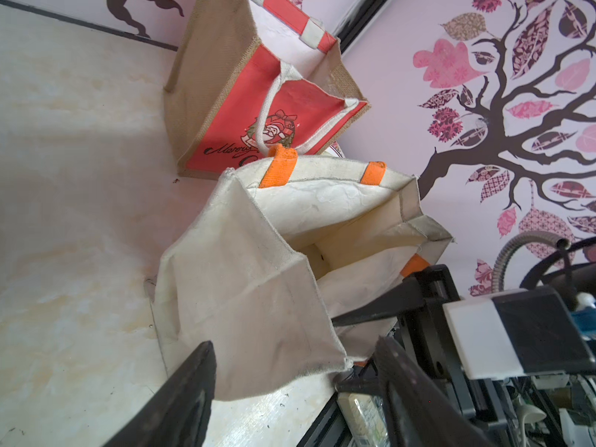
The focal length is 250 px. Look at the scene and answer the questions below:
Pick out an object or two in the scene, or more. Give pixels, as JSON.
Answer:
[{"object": "bag", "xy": [243, 279]}]

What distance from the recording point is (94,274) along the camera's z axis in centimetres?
29.2

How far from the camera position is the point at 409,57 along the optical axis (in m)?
0.725

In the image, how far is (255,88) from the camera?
31.8 cm

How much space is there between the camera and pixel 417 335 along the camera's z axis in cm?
22.6

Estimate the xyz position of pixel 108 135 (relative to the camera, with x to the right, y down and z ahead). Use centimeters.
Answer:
(-28.3, -12.3, 36.3)

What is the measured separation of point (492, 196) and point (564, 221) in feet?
0.488

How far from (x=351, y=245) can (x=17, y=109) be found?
499 mm

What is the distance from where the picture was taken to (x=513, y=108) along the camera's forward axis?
0.614 meters

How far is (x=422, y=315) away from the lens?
0.207 metres

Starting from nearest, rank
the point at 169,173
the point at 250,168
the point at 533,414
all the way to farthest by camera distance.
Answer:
the point at 250,168
the point at 169,173
the point at 533,414

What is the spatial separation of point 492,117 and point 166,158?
30.30 inches

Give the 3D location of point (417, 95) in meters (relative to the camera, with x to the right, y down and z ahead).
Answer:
(0.353, -0.357, 0.735)

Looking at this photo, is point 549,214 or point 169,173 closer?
point 169,173

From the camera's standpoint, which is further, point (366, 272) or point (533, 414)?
point (533, 414)

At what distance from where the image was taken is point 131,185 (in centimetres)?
35.7

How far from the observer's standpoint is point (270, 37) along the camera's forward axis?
0.428m

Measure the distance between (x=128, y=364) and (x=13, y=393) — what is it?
86 mm
